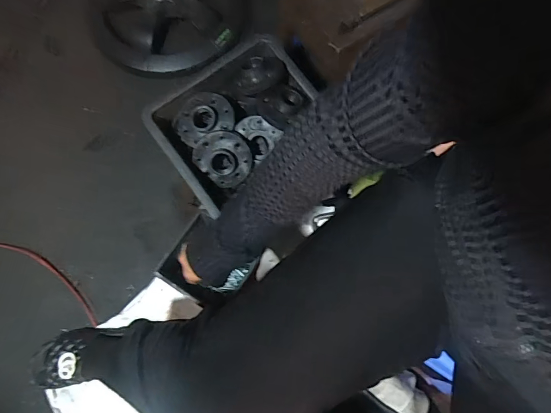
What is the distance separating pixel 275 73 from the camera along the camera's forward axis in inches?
23.69

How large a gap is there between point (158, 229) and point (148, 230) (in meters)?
0.020

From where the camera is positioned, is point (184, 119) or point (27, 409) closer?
point (184, 119)

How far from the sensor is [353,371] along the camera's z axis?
1.320 ft

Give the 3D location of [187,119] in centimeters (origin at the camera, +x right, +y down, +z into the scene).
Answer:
(-14.9, -14.8, 62.9)

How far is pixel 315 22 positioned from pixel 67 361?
0.774 metres

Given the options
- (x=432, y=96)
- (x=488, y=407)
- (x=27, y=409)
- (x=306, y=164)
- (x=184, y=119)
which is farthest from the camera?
(x=27, y=409)

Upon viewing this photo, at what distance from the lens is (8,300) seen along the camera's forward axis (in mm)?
787

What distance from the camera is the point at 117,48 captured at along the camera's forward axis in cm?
86.8

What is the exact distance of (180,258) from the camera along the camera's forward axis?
21.75 inches

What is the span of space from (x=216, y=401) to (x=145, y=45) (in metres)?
0.813

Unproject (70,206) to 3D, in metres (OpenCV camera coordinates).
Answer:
(-0.431, 0.000, 0.776)

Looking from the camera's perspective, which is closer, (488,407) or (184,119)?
(488,407)

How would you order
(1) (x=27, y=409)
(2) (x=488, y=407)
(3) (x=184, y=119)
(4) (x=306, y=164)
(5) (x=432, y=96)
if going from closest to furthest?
(5) (x=432, y=96) < (4) (x=306, y=164) < (2) (x=488, y=407) < (3) (x=184, y=119) < (1) (x=27, y=409)

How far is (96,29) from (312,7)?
52.4 centimetres

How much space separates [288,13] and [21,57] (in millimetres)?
701

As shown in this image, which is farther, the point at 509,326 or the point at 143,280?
the point at 143,280

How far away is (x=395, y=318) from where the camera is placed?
413mm

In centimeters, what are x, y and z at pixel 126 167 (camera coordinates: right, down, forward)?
(-31.7, -8.3, 78.6)

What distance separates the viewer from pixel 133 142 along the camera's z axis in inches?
32.87

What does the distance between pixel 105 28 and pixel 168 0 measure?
16.8 centimetres

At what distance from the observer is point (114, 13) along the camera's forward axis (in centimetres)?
92.0

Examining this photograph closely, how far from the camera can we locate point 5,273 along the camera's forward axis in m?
0.788
